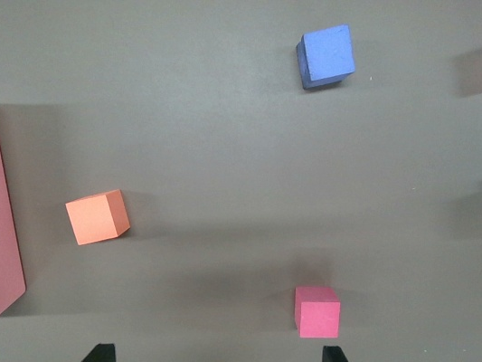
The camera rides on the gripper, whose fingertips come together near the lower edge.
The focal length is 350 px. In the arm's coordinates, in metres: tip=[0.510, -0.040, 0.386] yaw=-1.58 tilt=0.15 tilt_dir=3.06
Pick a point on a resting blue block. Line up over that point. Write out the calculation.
Resting blue block: pixel (323, 50)
Where the gripper would land: (238, 201)
Gap right in the picture ≈ 0.113 m
Gap up in the picture ≈ 0.204 m
Picture right, in the arm's axes = (cos(yaw), sin(yaw)) = (cos(-1.58), sin(-1.58)) = (-0.009, -1.000)
Picture up, in the arm's axes = (-sin(yaw), cos(yaw)) = (1.000, -0.009)
Move = gap right · picture right + gap up · picture up = 0.113 · (-0.009, -1.000) + 0.204 · (1.000, -0.009) = (0.203, -0.115) m
New position = tip + move = (0.510, -0.040) + (0.203, -0.115) = (0.713, -0.155) m
Length of the move = √(0.203² + (-0.115)²) = 0.233 m
Lined up before the move (within 0.02 m)? 0.233 ≥ 0.02, so no
